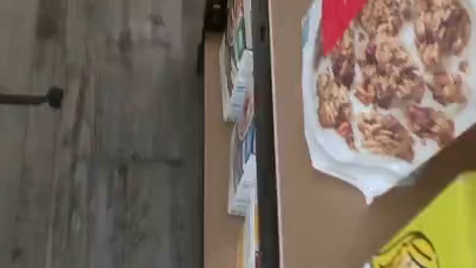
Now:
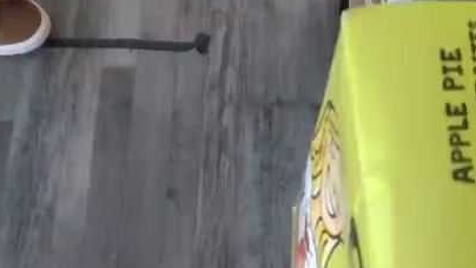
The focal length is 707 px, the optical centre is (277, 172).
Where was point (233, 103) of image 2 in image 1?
[87, 159]
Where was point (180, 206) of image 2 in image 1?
[27, 266]
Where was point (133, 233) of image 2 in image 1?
out of view
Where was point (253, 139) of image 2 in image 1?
[107, 196]
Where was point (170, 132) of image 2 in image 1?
[18, 189]
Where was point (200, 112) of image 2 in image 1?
[52, 169]
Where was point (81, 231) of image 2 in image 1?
out of view
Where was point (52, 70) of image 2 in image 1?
out of view
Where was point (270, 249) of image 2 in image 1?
out of view
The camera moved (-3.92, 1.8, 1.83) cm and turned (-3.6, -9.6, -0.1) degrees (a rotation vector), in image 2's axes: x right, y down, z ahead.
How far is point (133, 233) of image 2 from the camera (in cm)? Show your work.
Match in image 1: out of view, so can't triangulate
Estimated depth ~ 106.2 cm
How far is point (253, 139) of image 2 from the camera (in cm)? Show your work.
Match in image 1: (107, 196)
Lens distortion: small
Corrected for the turn = (107, 196) rotated by (3.6, 9.6, 0.1) degrees = (229, 151)
Parallax in x = 229 - 253 = -24 px
Pixels from centre = 229 - 277 = -48 px
Depth = (focal length * move right - pixels from centre * move ahead) / parallax = (707 * (-3.92) - (-48) * 1.83) / (-24) = (-2771.44 - (-87.84)) / (-24) = -2683.6 / (-24) = 111.8 cm
